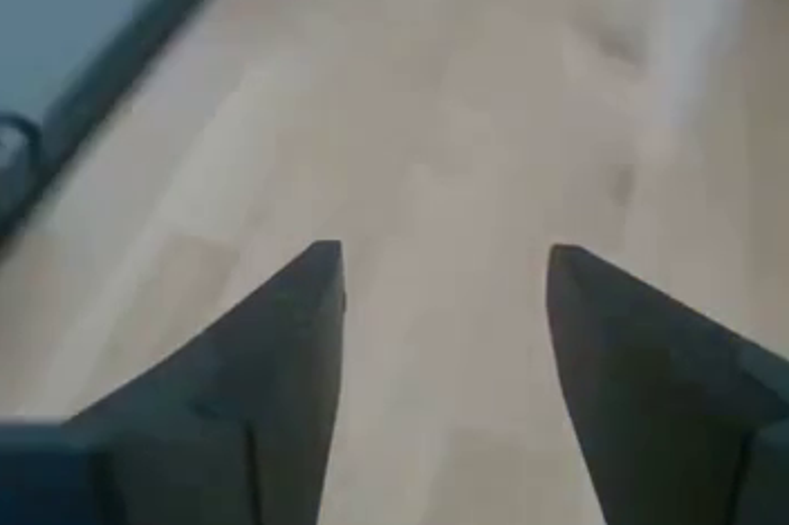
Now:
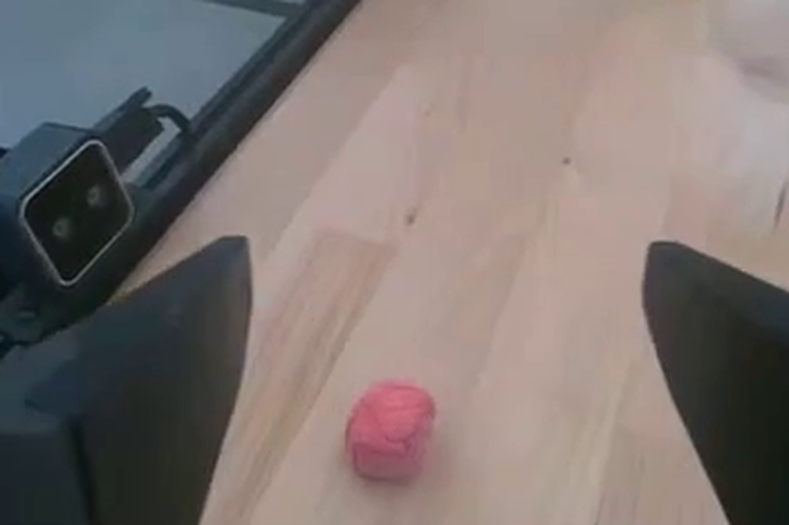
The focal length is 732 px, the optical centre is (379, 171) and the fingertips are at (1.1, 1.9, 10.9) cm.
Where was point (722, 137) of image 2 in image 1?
[574, 118]
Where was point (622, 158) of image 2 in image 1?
[475, 144]
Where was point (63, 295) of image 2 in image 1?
out of view
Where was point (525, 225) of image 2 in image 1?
[375, 221]
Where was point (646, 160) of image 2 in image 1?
[499, 146]
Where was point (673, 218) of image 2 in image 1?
[521, 209]
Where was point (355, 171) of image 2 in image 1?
[207, 169]
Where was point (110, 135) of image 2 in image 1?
out of view
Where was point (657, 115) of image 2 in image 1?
[513, 96]
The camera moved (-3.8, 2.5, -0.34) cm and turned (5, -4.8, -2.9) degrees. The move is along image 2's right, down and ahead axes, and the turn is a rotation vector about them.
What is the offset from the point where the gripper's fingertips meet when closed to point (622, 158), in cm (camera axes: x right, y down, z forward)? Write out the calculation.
Same point in image 1: (475, 144)
Lens distortion: small
Corrected for the turn = (475, 144) rotated by (-5, 4.8, 2.9) degrees = (538, 215)
Shift in x = 538 - 622 = -84 px
Pixels from centre = 538 - 379 = 159 px
Depth = (focal length * move right - pixels from centre * move ahead) / shift = (732 * (-3.8) - 159 * (-0.34)) / (-84) = (-2781.6 - (-54.06)) / (-84) = -2727.54 / (-84) = 32.5 cm
Right of the camera = (x - centre x) * depth / focal length = (622 - 379) * 32.5 / 732 = 10.8 cm
Down from the camera = (y - centre y) * depth / focal length = (158 - 171) * 32.5 / 732 = -0.6 cm
From the fingertips = (right, down, depth) - fingertips = (10.8, -0.6, 32.5) - (1.1, 1.9, 10.9) = (9.7, -2.5, 21.6) cm
Would the fingertips close on that exact spot? no
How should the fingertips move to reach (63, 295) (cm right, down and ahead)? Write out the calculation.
Same point in image 1: out of view, so can't triangulate
Estimated depth ~ 26.2 cm
Right of the camera = (x - centre x) * depth / focal length = (63 - 379) * 26.2 / 732 = -11.3 cm
Down from the camera = (y - centre y) * depth / focal length = (295 - 171) * 26.2 / 732 = 4.4 cm
From the fingertips = (right, down, depth) - fingertips = (-11.3, 4.4, 26.2) - (1.1, 1.9, 10.9) = (-12.4, 2.5, 15.3) cm
Would the fingertips close on that exact spot? no
